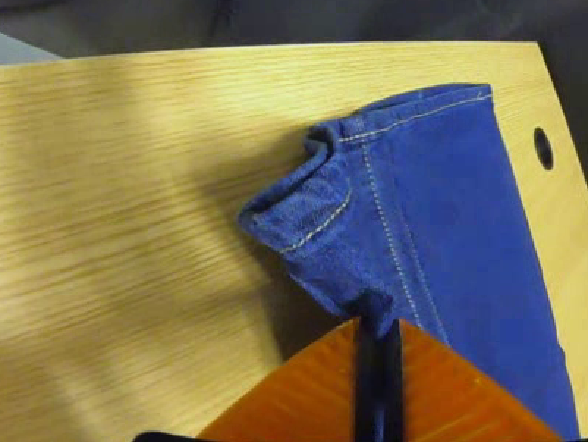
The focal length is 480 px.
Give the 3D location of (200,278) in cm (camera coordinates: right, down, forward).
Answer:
(-4.2, 2.9, 20.4)

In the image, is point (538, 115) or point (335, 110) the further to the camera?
point (538, 115)

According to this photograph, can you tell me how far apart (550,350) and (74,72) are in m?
0.492

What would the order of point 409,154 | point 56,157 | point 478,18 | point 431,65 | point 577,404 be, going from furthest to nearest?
1. point 478,18
2. point 577,404
3. point 431,65
4. point 409,154
5. point 56,157

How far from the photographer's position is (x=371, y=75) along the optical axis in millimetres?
312

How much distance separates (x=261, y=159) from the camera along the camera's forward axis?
9.29 inches

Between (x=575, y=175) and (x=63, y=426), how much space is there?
2.275ft

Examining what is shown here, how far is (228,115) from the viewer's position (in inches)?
8.84

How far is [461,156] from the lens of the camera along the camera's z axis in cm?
36.3

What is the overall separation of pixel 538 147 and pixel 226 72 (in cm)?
44.7

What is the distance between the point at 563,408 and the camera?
426 mm

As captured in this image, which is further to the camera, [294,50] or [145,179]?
[294,50]

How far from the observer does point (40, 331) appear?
0.507 feet

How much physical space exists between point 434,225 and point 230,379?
0.630ft

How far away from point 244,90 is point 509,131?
1.161 feet

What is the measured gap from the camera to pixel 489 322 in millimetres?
354

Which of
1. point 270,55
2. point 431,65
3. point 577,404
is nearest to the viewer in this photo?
point 270,55

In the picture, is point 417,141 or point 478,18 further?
point 478,18

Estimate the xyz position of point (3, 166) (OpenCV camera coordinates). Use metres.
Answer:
(-0.109, -0.016, 0.150)

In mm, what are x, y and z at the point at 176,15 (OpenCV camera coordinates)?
(-259, -459, 860)

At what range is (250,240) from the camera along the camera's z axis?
0.224m

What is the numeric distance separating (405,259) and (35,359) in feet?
0.734

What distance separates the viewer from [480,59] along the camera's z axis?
447 millimetres
